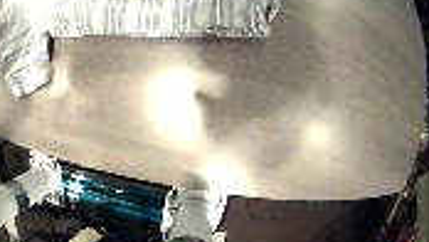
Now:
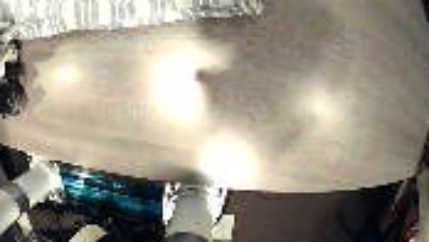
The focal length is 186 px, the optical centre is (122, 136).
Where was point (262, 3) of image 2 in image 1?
[269, 27]
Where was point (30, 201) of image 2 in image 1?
[30, 200]
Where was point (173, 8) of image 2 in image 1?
[193, 25]
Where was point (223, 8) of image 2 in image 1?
[236, 29]
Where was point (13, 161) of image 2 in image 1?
[7, 165]
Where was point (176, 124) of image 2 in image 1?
[184, 130]
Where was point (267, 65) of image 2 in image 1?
[269, 81]
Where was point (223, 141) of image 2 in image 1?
[226, 149]
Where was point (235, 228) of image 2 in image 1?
out of view
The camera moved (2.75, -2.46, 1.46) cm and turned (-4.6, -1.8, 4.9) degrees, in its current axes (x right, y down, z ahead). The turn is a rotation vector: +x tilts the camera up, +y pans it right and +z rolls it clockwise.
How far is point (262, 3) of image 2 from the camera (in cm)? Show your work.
Match in image 1: (269, 27)
Lens distortion: too large to triangulate
Estimated depth ~ 16.8 cm
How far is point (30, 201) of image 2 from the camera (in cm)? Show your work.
Match in image 1: (30, 200)
Lens distortion: too large to triangulate
Estimated depth ~ 48.0 cm
